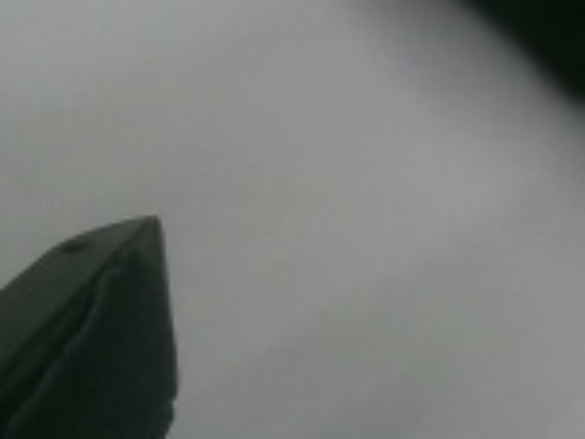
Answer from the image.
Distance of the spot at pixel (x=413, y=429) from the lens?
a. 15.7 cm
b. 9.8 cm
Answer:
a. 15.7 cm
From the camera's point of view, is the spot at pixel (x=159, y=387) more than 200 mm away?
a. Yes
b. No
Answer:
b. No
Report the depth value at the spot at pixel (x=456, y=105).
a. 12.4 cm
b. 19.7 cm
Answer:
b. 19.7 cm
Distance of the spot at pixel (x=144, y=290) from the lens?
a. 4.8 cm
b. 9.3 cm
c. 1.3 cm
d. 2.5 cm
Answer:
b. 9.3 cm
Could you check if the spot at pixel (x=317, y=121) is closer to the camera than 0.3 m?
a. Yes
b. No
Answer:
a. Yes
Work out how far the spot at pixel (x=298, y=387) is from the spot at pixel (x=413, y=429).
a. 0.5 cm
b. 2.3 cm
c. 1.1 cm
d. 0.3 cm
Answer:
b. 2.3 cm
